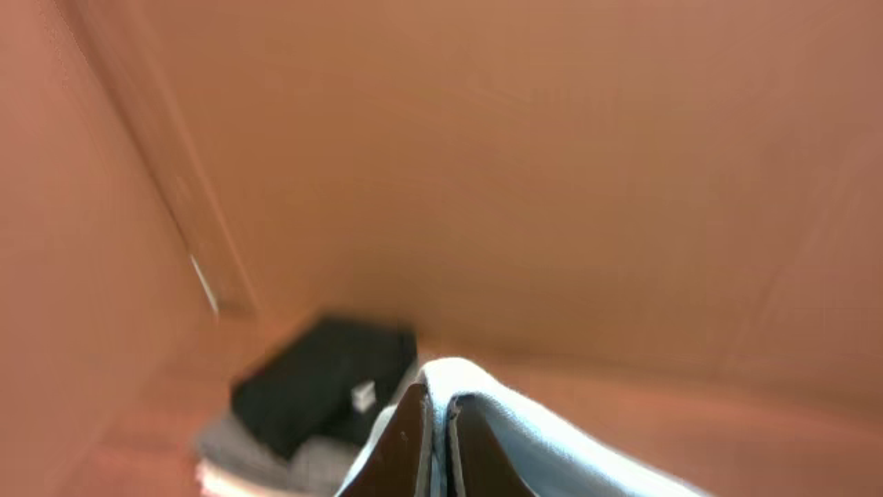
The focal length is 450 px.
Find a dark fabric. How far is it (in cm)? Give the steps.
Pixel: (293, 399)
Opposite edges: (263, 442), (408, 330)
Span in pixels = √((408 − 263)² + (442 − 330)²) = 183 px
Physical span ≈ 24.2 cm
Distance = focal length × physical span ÷ span in pixels = 450 × 24.2 ÷ 183 = 59.5 cm
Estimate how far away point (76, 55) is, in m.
0.553
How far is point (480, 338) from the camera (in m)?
0.782
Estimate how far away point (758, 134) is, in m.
0.479
